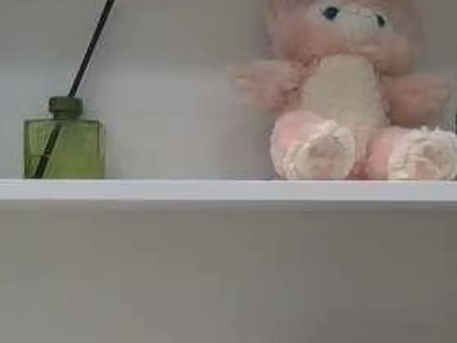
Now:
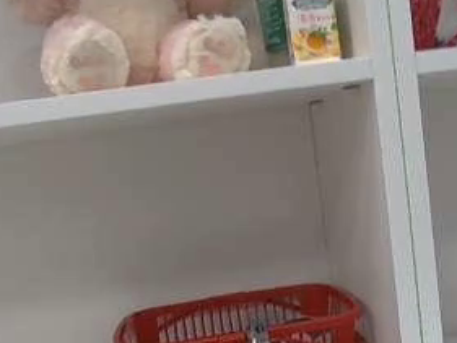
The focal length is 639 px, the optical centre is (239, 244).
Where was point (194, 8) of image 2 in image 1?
[397, 116]
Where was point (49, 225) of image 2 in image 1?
[223, 287]
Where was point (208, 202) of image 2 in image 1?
[370, 288]
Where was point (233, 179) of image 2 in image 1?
[395, 270]
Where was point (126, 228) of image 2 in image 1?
[291, 301]
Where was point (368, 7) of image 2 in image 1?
out of view
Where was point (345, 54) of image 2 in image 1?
out of view
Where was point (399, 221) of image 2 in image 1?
out of view
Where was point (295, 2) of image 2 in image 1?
out of view
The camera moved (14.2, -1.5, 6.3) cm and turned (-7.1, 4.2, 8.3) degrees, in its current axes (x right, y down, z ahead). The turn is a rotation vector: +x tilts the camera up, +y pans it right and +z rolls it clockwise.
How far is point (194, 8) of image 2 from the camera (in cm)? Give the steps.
Same point in image 1: (397, 116)
Lens distortion: small
With the camera's turn undone = (397, 116) rotated by (7.1, -4.2, -8.3) degrees = (327, 15)
Parallax in x = 327 - 194 = 133 px
Pixels from centre = 327 - 239 = 88 px
Depth = (focal length * move right - pixels from centre * move ahead) / parallax = (639 * 14.2 - 88 * 6.3) / 133 = (9073.8 - 554.4) / 133 = 8519.4 / 133 = 64.1 cm
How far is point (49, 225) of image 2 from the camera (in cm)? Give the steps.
Same point in image 1: (223, 287)
Lens distortion: small
With the camera's turn undone = (223, 287) rotated by (7.1, -4.2, -8.3) degrees = (177, 213)
Parallax in x = 177 - 49 = 128 px
Pixels from centre = 177 - 239 = -62 px
Depth = (focal length * move right - pixels from centre * move ahead) / parallax = (639 * 14.2 - (-62) * 6.3) / 128 = (9073.8 - (-390.6)) / 128 = 9464.4 / 128 = 73.9 cm
